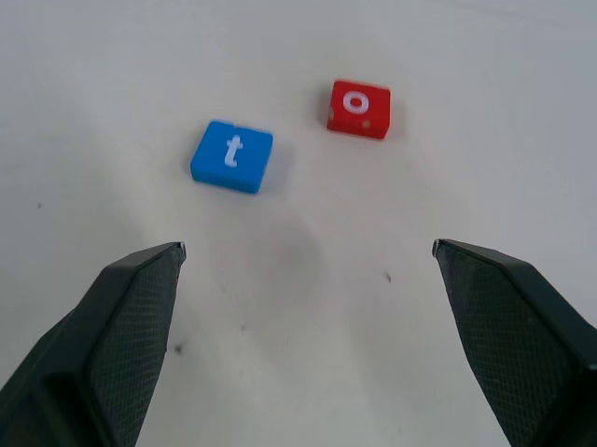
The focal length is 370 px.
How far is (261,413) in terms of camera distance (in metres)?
0.125

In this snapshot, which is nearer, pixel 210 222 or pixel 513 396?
pixel 513 396

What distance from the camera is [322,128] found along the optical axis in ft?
0.643

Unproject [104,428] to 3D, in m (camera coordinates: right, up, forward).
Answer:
(-0.031, -0.033, 0.059)

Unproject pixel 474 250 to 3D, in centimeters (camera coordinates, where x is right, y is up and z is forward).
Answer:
(4.4, -0.7, 8.9)

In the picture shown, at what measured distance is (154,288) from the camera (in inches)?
3.22

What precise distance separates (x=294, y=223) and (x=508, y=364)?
108 mm

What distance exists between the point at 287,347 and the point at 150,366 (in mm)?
68

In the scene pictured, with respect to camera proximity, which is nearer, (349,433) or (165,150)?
(349,433)

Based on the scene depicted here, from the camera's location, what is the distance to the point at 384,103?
0.189m

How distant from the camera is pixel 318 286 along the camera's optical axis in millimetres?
150

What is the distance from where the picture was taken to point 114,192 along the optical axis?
0.546 feet

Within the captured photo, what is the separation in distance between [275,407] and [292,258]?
0.058 metres

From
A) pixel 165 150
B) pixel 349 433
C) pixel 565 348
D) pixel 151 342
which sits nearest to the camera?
pixel 565 348

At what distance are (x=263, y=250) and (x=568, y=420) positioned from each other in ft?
0.384

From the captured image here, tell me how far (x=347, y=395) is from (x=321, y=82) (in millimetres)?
168

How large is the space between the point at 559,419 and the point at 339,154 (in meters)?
0.147

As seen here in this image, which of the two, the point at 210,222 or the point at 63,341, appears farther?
the point at 210,222

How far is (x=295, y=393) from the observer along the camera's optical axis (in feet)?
0.424

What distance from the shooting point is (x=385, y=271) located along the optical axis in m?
0.152

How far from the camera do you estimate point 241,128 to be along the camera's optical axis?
0.172 metres

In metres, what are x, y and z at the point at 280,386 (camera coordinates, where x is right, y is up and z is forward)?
(-0.005, -0.058, 0.130)

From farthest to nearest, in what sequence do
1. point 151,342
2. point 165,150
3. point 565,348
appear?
point 165,150, point 151,342, point 565,348
